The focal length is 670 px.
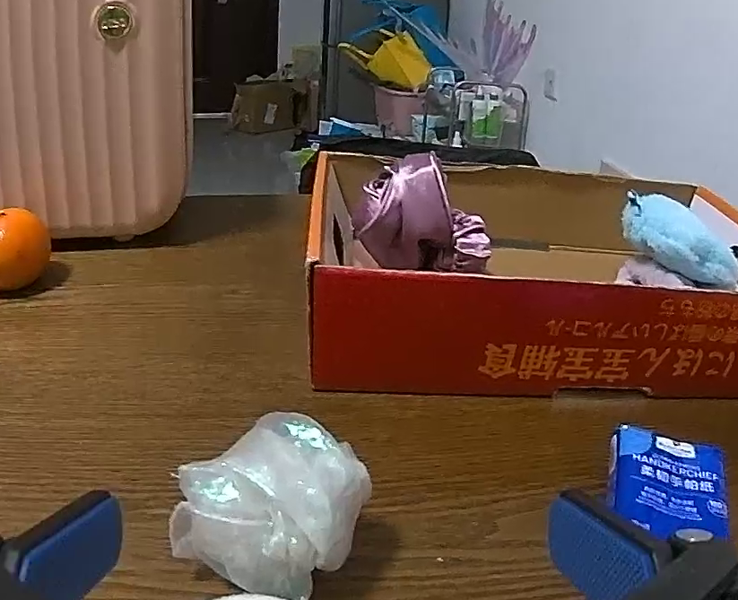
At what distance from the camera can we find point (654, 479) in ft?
0.844

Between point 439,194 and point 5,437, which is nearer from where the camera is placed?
point 5,437

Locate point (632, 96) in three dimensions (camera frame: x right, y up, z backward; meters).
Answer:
(0.626, 0.485, -1.454)

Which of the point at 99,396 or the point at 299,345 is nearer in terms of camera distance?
the point at 99,396

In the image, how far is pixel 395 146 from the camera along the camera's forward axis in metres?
1.331

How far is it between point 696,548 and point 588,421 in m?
0.255

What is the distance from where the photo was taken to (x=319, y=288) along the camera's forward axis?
0.318m

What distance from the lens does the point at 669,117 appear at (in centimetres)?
131.2

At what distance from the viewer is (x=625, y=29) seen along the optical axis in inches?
57.12

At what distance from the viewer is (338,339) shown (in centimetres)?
33.2

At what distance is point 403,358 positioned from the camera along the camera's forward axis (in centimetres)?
33.9

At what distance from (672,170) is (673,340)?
1.129m

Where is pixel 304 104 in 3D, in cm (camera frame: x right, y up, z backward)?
(-41.2, 127.6, -423.5)

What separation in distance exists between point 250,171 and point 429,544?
3.324 m

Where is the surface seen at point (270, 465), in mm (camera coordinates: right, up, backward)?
(-32, -54, -212)

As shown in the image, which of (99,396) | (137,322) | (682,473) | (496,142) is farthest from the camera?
(496,142)

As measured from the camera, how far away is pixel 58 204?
47.3cm

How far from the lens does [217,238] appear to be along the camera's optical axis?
53.4cm

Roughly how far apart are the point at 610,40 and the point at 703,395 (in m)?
1.432

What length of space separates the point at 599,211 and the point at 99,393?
41.8 centimetres

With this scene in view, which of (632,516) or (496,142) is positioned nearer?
(632,516)

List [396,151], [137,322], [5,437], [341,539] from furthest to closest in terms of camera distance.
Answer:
1. [396,151]
2. [137,322]
3. [5,437]
4. [341,539]

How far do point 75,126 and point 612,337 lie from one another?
0.390 m
